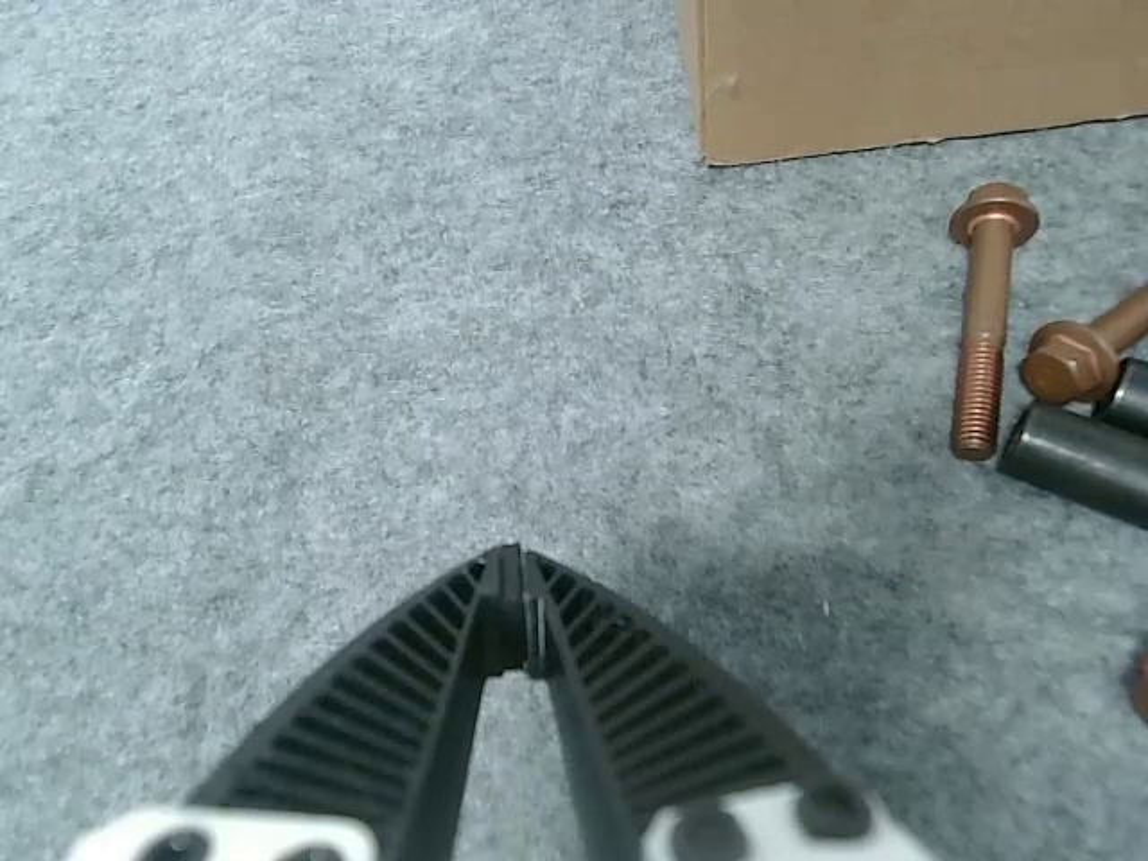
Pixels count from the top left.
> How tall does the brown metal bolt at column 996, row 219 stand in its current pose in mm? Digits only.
18
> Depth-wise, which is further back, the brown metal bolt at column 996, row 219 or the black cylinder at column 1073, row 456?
brown metal bolt
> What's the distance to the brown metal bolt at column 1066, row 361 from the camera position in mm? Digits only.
183
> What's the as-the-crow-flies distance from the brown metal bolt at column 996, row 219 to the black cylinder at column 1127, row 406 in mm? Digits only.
60
